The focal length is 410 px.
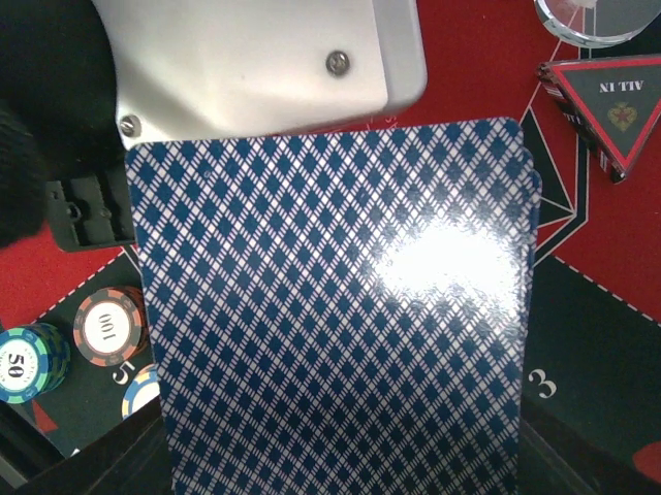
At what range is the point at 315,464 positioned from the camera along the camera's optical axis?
70mm

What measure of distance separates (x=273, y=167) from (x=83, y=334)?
0.20 meters

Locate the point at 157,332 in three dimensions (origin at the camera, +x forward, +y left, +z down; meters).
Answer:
(0.065, 0.027, 0.013)

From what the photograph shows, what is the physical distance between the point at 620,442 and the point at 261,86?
0.22 meters

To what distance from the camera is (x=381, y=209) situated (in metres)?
0.06

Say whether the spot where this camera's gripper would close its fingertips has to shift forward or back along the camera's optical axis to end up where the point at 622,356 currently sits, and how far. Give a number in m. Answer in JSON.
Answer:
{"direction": "forward", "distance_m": 0.090}

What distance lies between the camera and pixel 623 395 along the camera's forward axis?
0.18 metres

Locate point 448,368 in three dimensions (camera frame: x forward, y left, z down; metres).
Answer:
(0.064, -0.019, 0.019)

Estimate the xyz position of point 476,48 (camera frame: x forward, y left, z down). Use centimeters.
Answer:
(21.0, -7.9, -10.5)

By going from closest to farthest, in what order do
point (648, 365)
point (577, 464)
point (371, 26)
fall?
point (577, 464)
point (371, 26)
point (648, 365)

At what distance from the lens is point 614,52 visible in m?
0.20

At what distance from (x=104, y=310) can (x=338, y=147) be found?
0.20 m

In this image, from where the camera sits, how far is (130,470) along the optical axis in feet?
0.20

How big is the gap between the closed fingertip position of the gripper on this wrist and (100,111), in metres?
0.09

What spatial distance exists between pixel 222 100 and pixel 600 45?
0.20m

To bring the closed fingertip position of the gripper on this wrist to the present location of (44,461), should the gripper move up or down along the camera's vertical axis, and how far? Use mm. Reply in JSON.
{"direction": "down", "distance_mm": 92}

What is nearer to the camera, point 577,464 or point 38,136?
point 577,464

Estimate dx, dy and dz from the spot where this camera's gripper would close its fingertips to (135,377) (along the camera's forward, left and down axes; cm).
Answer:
(11.4, 10.2, 3.4)

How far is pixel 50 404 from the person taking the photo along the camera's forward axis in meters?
0.23

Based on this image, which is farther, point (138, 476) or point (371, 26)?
point (371, 26)

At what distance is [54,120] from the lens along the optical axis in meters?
0.09

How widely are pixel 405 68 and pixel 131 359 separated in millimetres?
211

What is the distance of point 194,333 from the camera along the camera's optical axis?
6.5cm

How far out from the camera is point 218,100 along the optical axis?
86mm

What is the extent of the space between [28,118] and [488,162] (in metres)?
0.09

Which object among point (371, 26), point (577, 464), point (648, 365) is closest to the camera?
point (577, 464)

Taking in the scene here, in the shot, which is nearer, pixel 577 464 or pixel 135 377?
pixel 577 464
